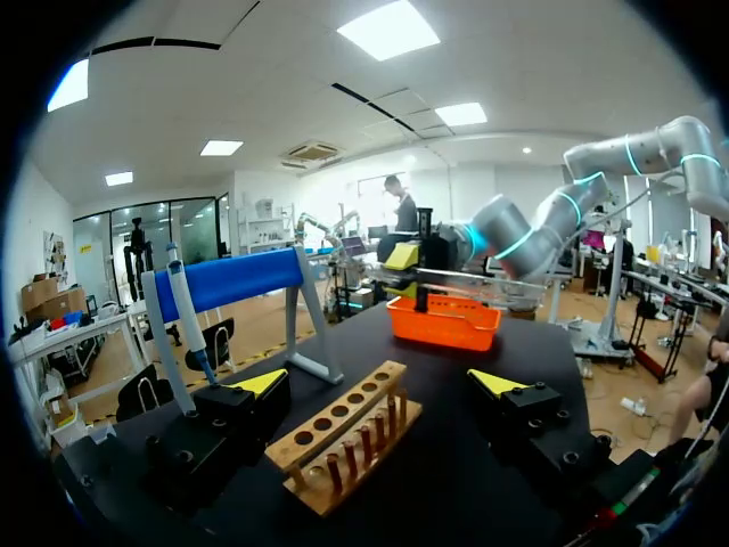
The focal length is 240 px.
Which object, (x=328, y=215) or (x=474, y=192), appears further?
(x=328, y=215)

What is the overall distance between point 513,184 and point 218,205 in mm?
6766

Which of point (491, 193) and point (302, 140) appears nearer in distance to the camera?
point (302, 140)

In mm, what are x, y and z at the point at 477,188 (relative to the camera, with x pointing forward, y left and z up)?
(4592, -2176, 2085)

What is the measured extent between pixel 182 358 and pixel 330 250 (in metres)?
2.435

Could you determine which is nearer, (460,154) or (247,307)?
(247,307)

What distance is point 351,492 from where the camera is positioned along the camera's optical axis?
209mm

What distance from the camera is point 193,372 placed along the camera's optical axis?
1.628 metres

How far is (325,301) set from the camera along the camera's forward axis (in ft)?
10.982

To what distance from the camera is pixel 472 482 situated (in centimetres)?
21.0

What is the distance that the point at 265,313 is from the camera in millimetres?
3211

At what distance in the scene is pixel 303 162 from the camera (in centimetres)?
435.4

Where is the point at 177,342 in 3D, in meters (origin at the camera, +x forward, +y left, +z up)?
(2.109, 2.389, -0.681)

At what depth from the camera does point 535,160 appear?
11.768ft

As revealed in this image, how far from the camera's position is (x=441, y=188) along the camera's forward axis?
5046 mm

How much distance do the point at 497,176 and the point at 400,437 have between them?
5377 millimetres

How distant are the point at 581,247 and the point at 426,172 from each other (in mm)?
3799

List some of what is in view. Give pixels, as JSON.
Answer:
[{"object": "rack", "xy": [347, 438]}]
